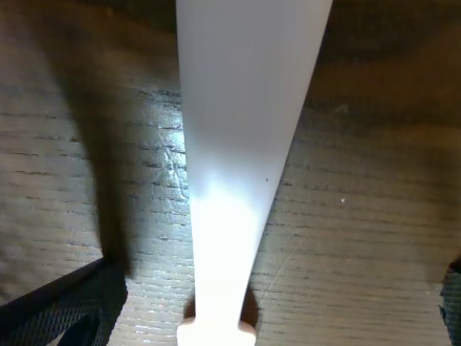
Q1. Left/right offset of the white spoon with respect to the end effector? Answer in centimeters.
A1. 0.5 centimeters to the left

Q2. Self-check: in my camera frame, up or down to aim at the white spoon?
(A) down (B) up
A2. B

